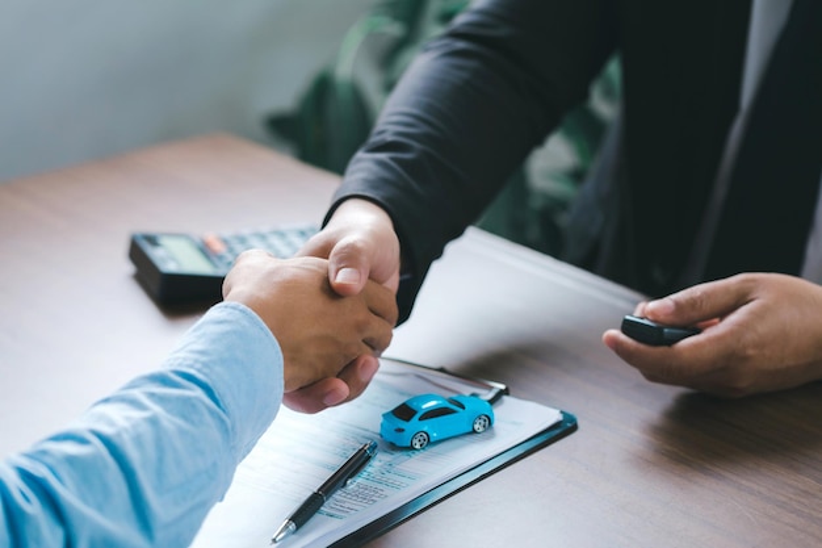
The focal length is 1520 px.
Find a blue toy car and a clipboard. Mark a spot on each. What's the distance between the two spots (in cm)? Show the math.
Blue toy car: at (435, 419), depth ≈ 96.9 cm
Clipboard: at (355, 429), depth ≈ 98.9 cm
Offset across the image ≈ 5.2 cm
Depth offset = 98.9 − 96.9 = 2.0 cm
Straight-line distance = √(offset across the image² + depth offset²) = √(5.2² + 2.0²) = 5.6 cm
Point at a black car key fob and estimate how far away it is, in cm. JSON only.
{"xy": [654, 331], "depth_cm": 104.5}
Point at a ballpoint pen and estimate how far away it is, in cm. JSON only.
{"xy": [326, 490], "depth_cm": 90.8}
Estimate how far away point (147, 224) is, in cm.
128.4
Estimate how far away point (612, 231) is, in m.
1.515
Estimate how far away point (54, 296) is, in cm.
113.6
